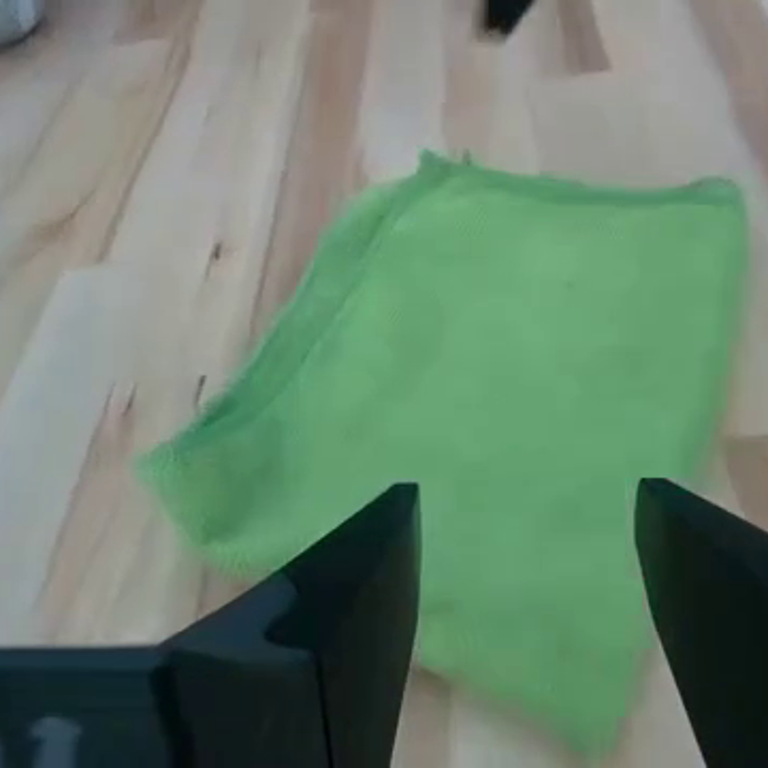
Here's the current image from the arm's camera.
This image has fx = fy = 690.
1. Determine whether the gripper is lined up with the green towel at (489, 363) to a tolerance of 0.3 inches. Return a boolean.
False
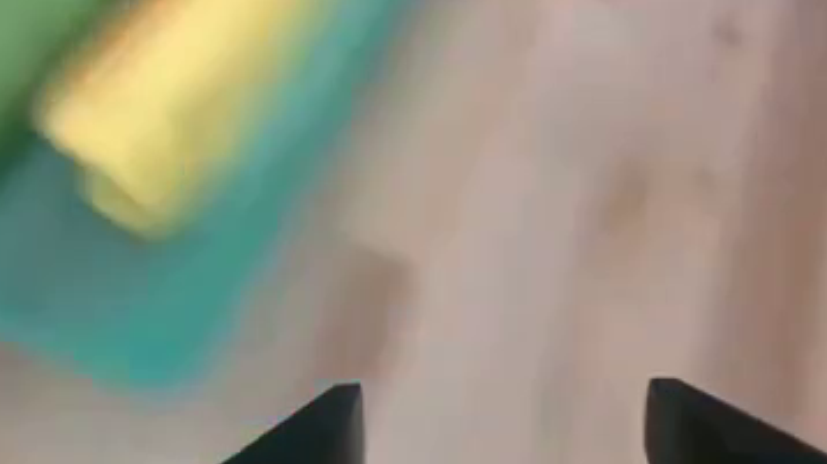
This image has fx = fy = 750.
2. Determine whether the gripper is lined up with the yellow towel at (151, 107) to a tolerance of 2 inches. Return a boolean.
False
